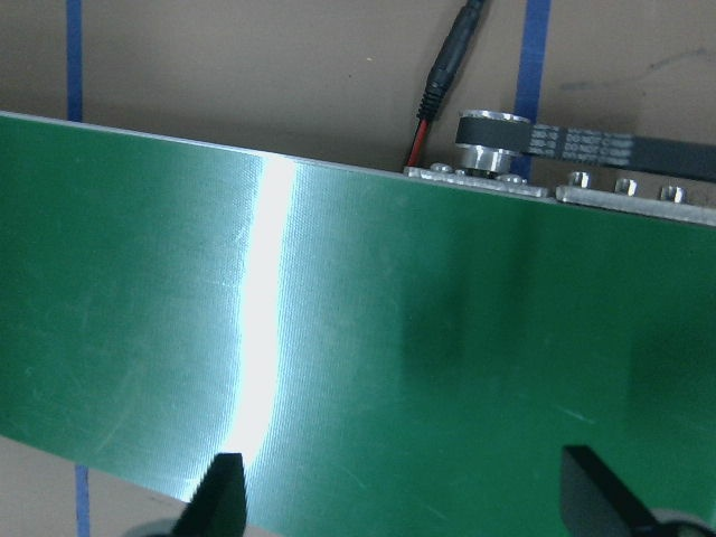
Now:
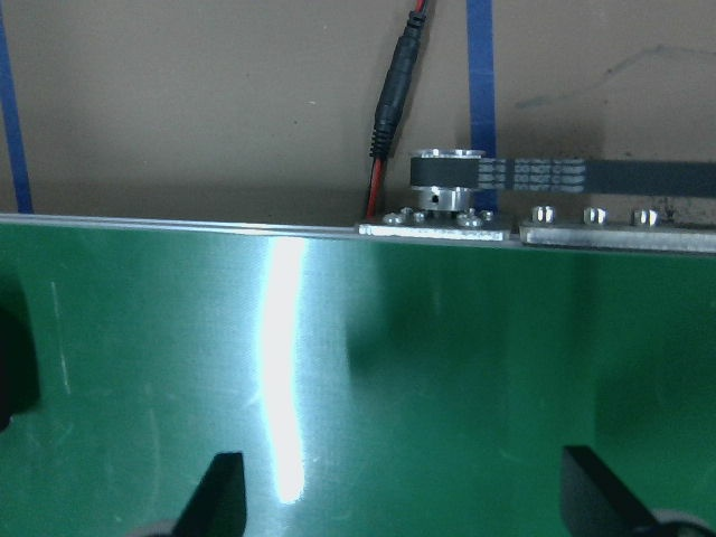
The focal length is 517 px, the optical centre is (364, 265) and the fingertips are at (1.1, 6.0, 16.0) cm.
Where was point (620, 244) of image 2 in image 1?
[647, 211]
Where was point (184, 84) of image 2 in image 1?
[248, 25]
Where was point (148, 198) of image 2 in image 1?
[196, 130]
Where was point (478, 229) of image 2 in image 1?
[518, 185]
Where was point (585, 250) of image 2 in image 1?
[614, 212]
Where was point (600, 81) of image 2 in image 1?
[642, 74]
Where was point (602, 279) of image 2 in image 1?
[626, 241]
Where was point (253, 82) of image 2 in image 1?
[315, 32]
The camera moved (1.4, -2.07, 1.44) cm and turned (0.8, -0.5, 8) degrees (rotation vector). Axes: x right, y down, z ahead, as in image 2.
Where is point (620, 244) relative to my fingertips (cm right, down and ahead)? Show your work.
In image 1: (647, 211)
Lens distortion: small
Corrected for the turn = (647, 211) rotated by (-0.8, 0.5, -8) degrees = (643, 179)
Shift in y = 179 - 244 = -65 px
Pixels from centre = 179 - 265 = -86 px
Depth = (focal length * move down - pixels from centre * move ahead) / shift = (517 * (-2.07) - (-86) * 1.44) / (-65) = (-1070.19 - (-123.84)) / (-65) = -946.35 / (-65) = 14.6 cm
Right of the camera = (x - centre x) * depth / focal length = (620 - 364) * 14.6 / 517 = 7.2 cm
Down from the camera = (y - centre y) * depth / focal length = (244 - 265) * 14.6 / 517 = -0.6 cm
From the fingertips = (right, down, depth) - fingertips = (7.2, -0.6, 14.6) - (1.1, 6.0, 16.0) = (6.1, -6.6, -1.4) cm
Would the fingertips close on that exact spot? no
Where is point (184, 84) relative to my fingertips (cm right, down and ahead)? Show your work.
In image 1: (248, 25)
Lens distortion: small
Corrected for the turn = (248, 25) rotated by (-0.8, 0.5, -8) degrees = (222, 52)
Shift in x = 222 - 184 = 38 px
Pixels from centre = 222 - 364 = -142 px
Depth = (focal length * move right - pixels from centre * move ahead) / shift = (517 * 1.4 - (-142) * 1.44) / 38 = (723.8 - (-204.48)) / 38 = 928.28 / 38 = 24.4 cm
Right of the camera = (x - centre x) * depth / focal length = (184 - 364) * 24.4 / 517 = -8.5 cm
Down from the camera = (y - centre y) * depth / focal length = (84 - 265) * 24.4 / 517 = -8.5 cm
From the fingertips = (right, down, depth) - fingertips = (-8.5, -8.5, 24.4) - (1.1, 6.0, 16.0) = (-9.6, -14.5, 8.4) cm
Would the fingertips close on that exact spot? no
